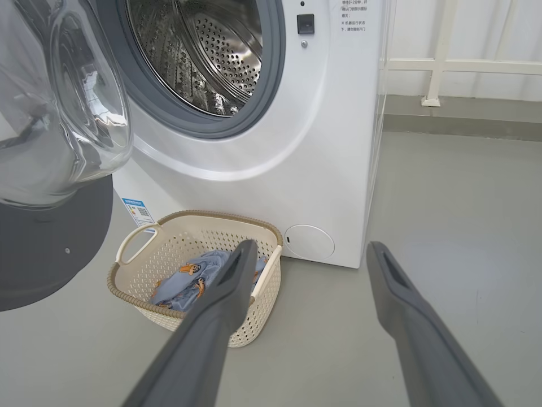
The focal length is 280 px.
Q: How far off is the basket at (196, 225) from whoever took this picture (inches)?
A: 24.2 in
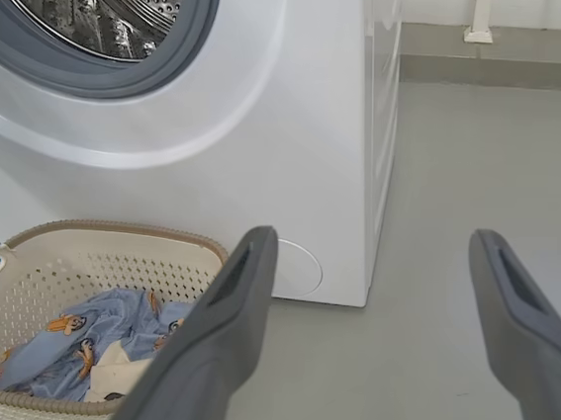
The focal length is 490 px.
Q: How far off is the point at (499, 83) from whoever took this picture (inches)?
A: 41.9 in
